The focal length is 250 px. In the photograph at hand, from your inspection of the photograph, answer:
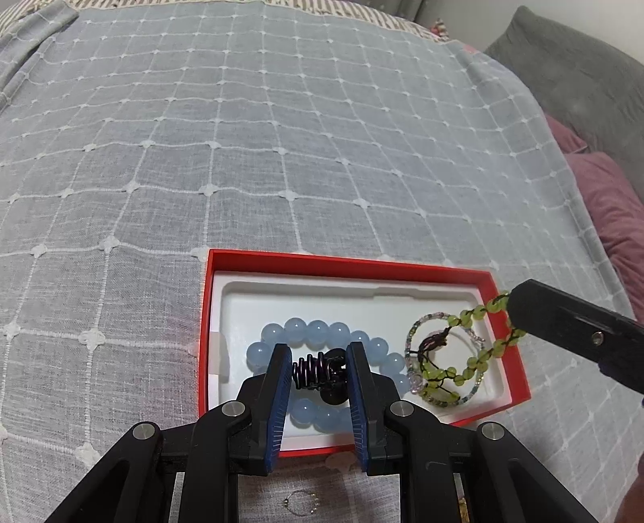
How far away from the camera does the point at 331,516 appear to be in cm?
12.1

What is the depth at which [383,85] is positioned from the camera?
0.504 meters

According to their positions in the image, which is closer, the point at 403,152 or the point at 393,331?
the point at 393,331

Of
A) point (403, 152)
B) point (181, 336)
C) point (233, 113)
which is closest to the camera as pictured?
point (181, 336)

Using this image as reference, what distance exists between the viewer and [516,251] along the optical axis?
0.324 metres

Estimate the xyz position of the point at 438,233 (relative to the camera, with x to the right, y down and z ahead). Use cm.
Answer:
(12.1, -3.8, 29.2)

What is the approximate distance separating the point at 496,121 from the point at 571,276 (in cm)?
39.4

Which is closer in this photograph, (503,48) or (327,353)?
(327,353)

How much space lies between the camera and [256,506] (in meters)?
0.116

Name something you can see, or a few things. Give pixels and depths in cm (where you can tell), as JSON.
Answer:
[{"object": "green bead bracelet", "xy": [471, 364]}, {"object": "small ring", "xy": [301, 503]}, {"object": "thin multicolour bead bracelet", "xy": [414, 330]}, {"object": "blue bead bracelet", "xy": [309, 332]}, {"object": "red box", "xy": [342, 260], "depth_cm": 15.2}]

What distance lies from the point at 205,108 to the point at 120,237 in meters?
0.236

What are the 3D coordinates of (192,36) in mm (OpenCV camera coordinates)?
(-273, -493, 430)

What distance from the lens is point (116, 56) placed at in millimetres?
367

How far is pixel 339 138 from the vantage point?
359mm

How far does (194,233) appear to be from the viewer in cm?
20.6

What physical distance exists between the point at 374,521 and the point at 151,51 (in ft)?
2.442

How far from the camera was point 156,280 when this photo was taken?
0.570 ft

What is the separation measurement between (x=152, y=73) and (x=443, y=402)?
0.607 meters
